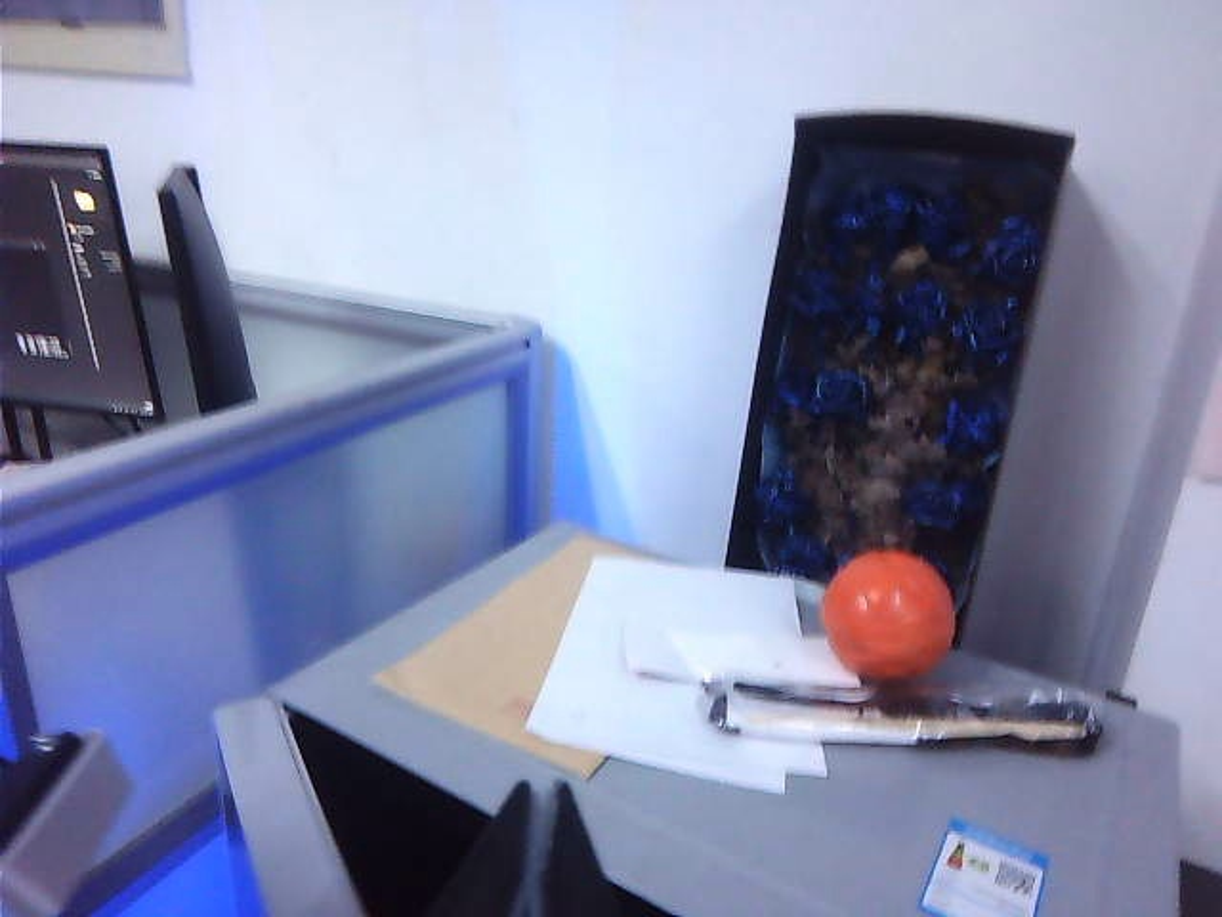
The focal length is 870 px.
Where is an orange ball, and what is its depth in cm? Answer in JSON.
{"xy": [888, 614], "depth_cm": 50.1}
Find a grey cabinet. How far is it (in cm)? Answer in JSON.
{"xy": [1072, 812], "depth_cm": 43.8}
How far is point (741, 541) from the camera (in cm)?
79.4
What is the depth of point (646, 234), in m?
0.923
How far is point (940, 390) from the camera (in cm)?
74.8
